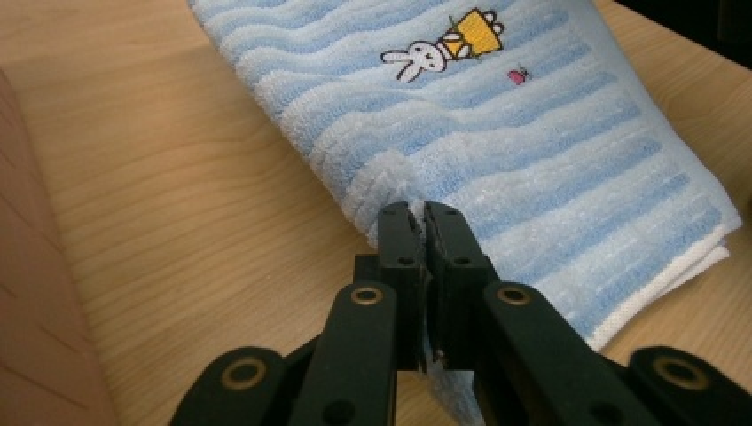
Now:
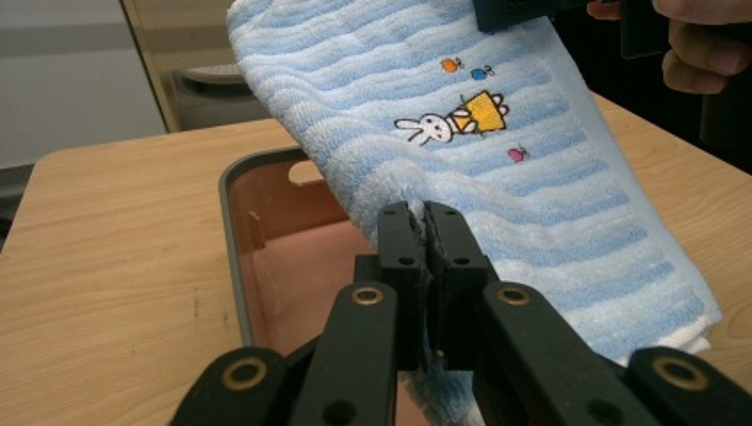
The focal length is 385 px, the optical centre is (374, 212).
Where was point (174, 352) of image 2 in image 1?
out of view
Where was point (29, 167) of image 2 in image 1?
out of view
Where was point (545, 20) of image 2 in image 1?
moved
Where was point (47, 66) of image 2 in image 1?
out of view
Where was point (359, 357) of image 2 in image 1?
on the gripper
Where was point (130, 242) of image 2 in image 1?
out of view
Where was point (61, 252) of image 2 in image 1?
out of view
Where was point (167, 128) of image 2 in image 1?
out of view
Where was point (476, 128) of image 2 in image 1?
moved
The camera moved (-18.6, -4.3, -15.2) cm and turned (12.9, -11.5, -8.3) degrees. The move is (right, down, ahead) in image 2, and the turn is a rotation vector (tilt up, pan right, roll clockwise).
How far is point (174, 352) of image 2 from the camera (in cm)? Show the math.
In image 1: out of view, so can't triangulate
Depth ≈ 27.1 cm
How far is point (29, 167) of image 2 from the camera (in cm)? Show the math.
In image 1: out of view, so can't triangulate
Depth ≈ 120.9 cm
